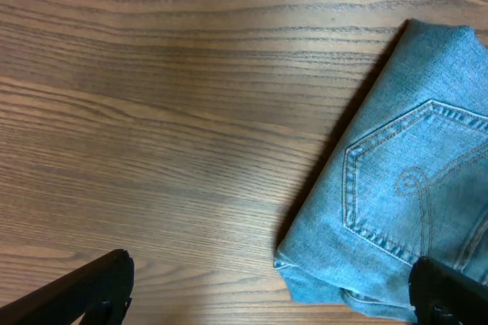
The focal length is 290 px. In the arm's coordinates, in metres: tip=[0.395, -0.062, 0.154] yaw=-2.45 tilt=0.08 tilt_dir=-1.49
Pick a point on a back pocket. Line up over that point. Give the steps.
Back pocket: at (436, 170)
Where the gripper would land: (264, 130)
Error right in the picture ≈ 0.130 m
Error up in the picture ≈ -0.019 m
Picture right, in the arm's axes = (cos(yaw), sin(yaw)) = (cos(-2.45), sin(-2.45)) = (-0.770, -0.638)
Picture up, in the arm's axes = (-sin(yaw), cos(yaw)) = (0.638, -0.770)
Move = error right × picture right + error up × picture up = 0.130 × (-0.770, -0.638) + (-0.019) × (0.638, -0.770) = (-0.112, -0.068) m
Goal = tip + move = (0.395, -0.062) + (-0.112, -0.068) = (0.283, -0.130) m
Length of the move = √((-0.112)² + (-0.068)²) = 0.131 m
Lined up before moving (within 0.02 m)? 0.131 ≥ 0.02, so no
